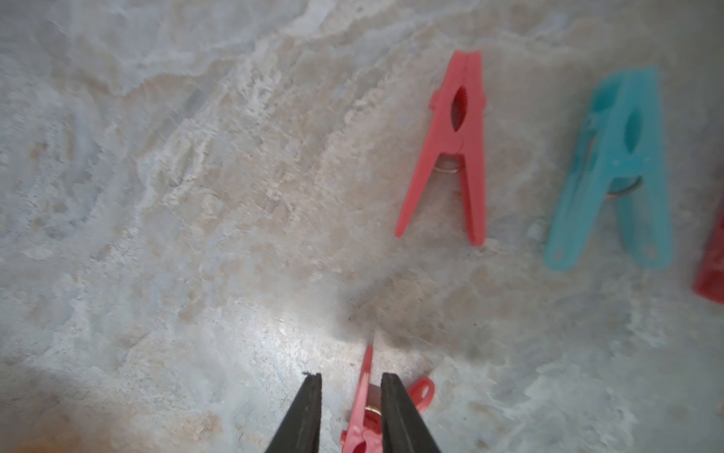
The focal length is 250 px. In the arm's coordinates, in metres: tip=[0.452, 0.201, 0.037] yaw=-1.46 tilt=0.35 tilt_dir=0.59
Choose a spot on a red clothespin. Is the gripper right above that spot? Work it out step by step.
Red clothespin: pixel (362, 412)
Spot straight below the gripper: (357, 364)
Offset right in the image ≈ 0.003 m
Offset up in the image ≈ -0.016 m
Image right, in the arm's axes = (cos(yaw), sin(yaw)) = (cos(-1.46), sin(-1.46)) = (0.111, -0.994)
Image up, in the arm's axes = (-sin(yaw), cos(yaw)) = (0.994, 0.111)
Move = offset right × image right + offset up × image up = 0.003 × (0.111, -0.994) + (-0.016) × (0.994, 0.111) = (-0.016, -0.005) m
New position = tip + move = (0.452, 0.201) + (-0.016, -0.005) = (0.436, 0.196) m
Length of the move = √((-0.016)² + (-0.005)²) = 0.017 m
Lined up (within 0.02 m)? 0.017 < 0.02, so yes
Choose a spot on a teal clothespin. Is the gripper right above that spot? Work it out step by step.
Teal clothespin: pixel (619, 173)
Spot straight below the gripper: (357, 364)
Offset right in the image ≈ 0.077 m
Offset up in the image ≈ 0.072 m
Image right, in the arm's axes = (cos(yaw), sin(yaw)) = (cos(-1.46), sin(-1.46)) = (0.111, -0.994)
Image up, in the arm's axes = (-sin(yaw), cos(yaw)) = (0.994, 0.111)
Move = offset right × image right + offset up × image up = 0.077 × (0.111, -0.994) + 0.072 × (0.994, 0.111) = (0.080, -0.069) m
New position = tip + move = (0.452, 0.201) + (0.080, -0.069) = (0.532, 0.132) m
Length of the move = √(0.080² + (-0.069)²) = 0.106 m
Lined up (within 0.02 m)? 0.106 ≥ 0.02, so no
